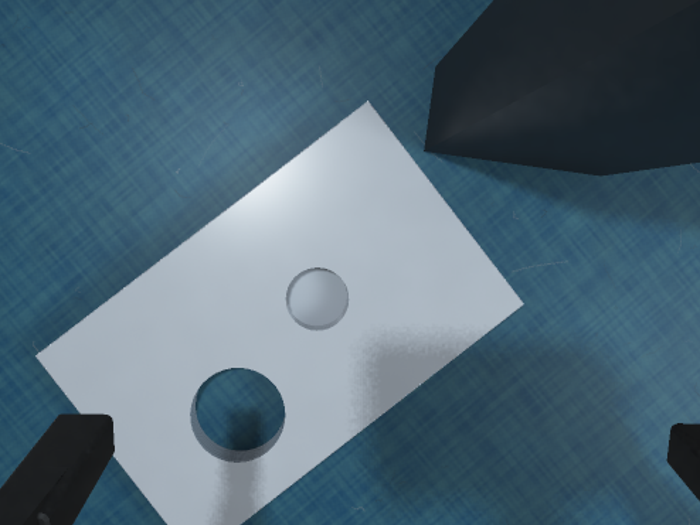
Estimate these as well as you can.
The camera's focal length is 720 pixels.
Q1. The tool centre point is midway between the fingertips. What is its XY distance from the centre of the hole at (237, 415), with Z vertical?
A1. 6.0 cm

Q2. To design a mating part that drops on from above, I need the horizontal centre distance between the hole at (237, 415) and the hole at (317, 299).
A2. 5.9 cm

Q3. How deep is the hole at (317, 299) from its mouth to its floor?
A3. 1.4 cm

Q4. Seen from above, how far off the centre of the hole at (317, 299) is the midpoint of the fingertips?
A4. 1.1 cm

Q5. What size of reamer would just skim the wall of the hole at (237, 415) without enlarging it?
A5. 4.0 cm

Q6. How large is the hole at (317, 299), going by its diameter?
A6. 2.6 cm

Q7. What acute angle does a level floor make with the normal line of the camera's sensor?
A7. 85°

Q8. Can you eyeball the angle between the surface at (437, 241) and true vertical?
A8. 90°

